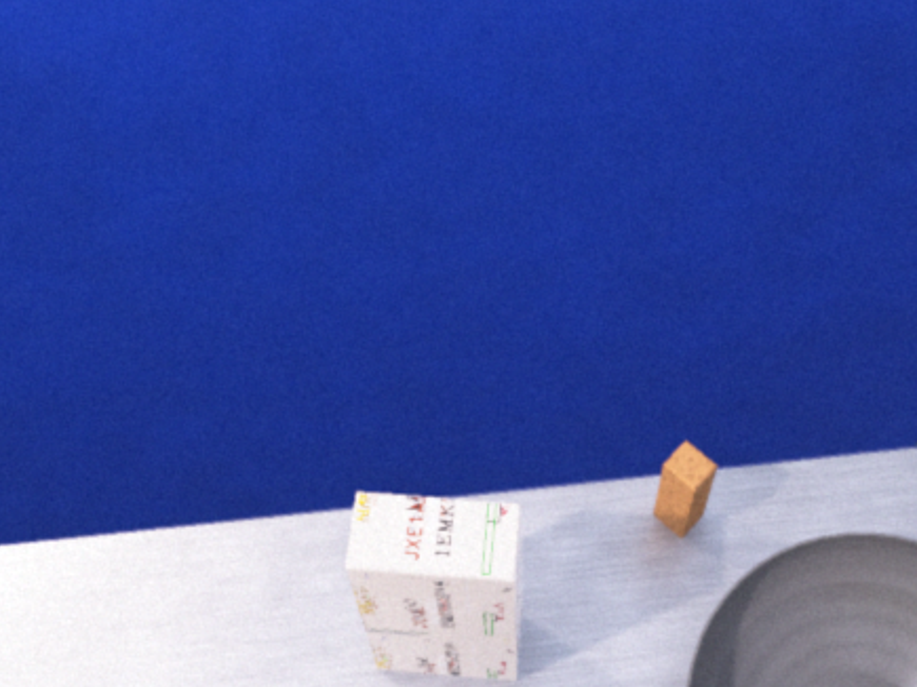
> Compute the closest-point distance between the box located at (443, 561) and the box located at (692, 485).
7.4 cm
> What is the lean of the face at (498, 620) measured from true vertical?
0 degrees
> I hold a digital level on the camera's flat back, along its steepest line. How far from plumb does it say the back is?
62 degrees
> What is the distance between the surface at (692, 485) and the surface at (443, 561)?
13.3 cm
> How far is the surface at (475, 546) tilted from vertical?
90 degrees
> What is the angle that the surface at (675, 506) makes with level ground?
90 degrees
